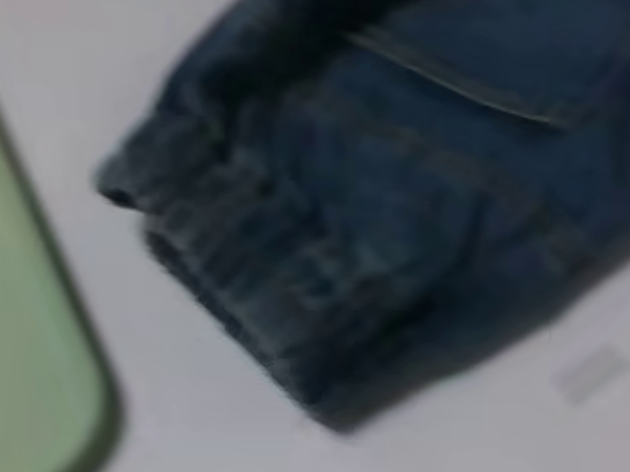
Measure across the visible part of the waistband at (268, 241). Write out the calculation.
Actual span ≈ 5.4 cm
Endpoints: (206, 304), (310, 201)
Apparent span = √((310 − 206)² + (304 − 201)²) = 146 px
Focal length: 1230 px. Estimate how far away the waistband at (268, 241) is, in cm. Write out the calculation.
Distance from the camera = focal length × actual span / apparent span = 1230 × 5.4 / 146 = 45.5 cm
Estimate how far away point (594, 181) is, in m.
0.464
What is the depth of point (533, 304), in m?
0.448
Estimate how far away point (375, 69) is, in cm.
49.1
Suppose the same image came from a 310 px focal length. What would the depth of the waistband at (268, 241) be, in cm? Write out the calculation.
Distance from the camera = focal length × actual span / apparent span = 310 × 5.4 / 146 = 11.5 cm
